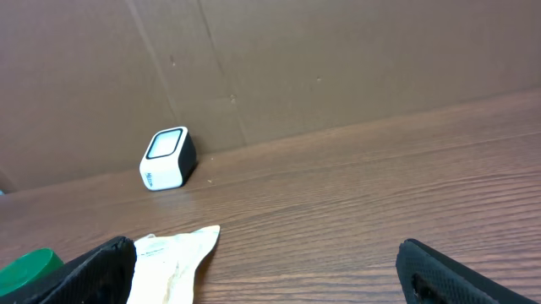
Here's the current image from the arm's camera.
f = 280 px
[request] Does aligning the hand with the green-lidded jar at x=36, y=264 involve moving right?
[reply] no
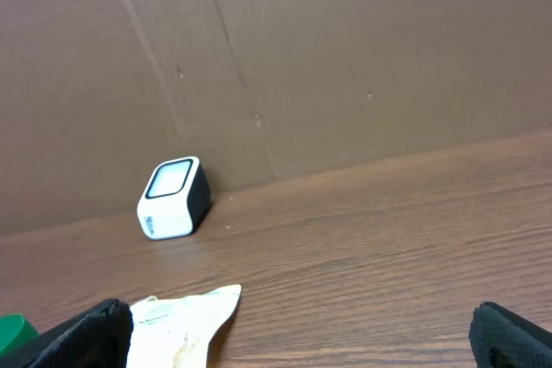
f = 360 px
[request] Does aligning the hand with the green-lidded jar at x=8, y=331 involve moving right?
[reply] no
